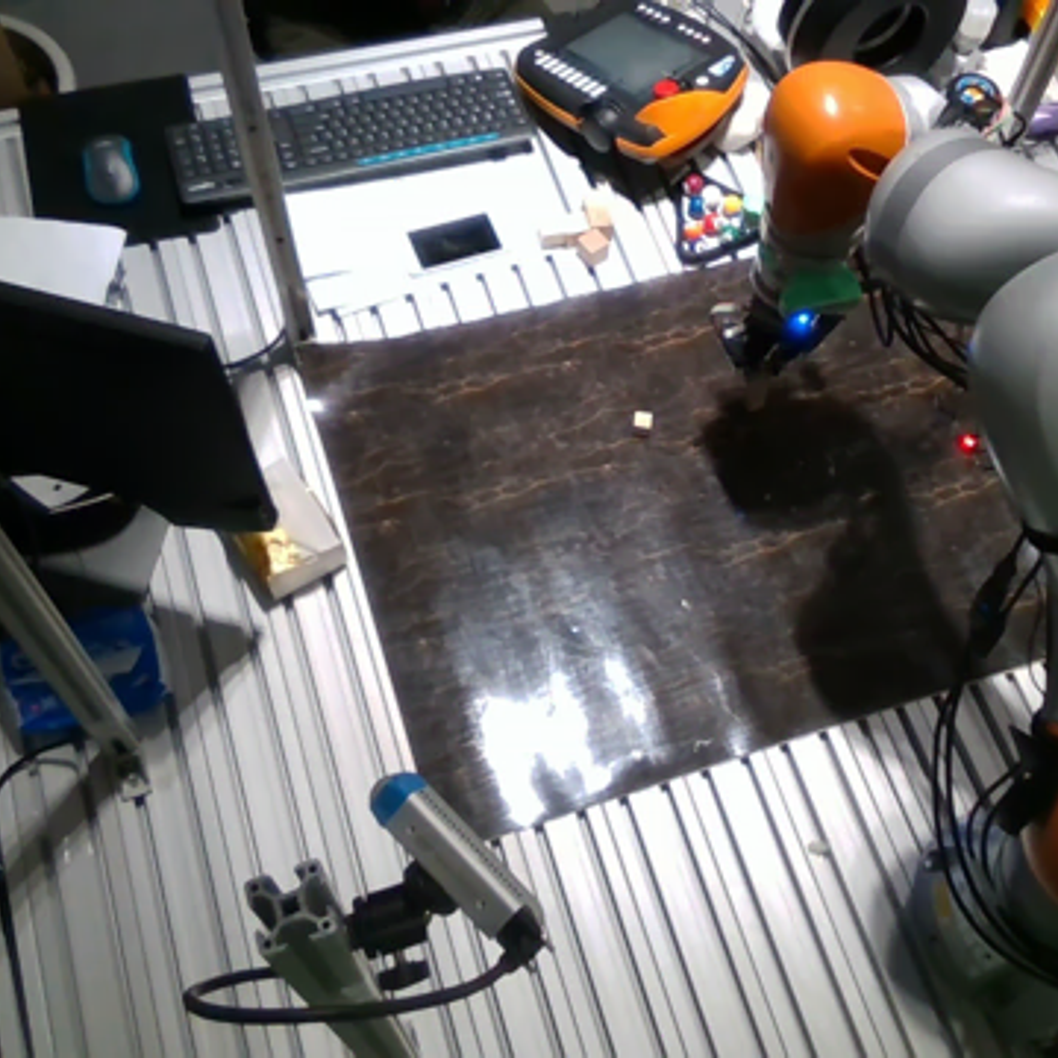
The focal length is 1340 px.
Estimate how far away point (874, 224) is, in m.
1.036
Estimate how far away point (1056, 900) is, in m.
0.974
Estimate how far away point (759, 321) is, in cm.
140.0
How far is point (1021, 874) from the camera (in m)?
0.999
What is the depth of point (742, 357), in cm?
144.7
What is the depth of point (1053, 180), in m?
0.961
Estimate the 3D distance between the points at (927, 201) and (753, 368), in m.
0.510
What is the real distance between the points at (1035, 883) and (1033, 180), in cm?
51.3
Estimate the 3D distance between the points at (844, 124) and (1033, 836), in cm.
58.7
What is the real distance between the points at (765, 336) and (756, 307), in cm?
5.0
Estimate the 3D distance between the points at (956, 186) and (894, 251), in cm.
6.8
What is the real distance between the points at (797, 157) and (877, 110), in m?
0.076
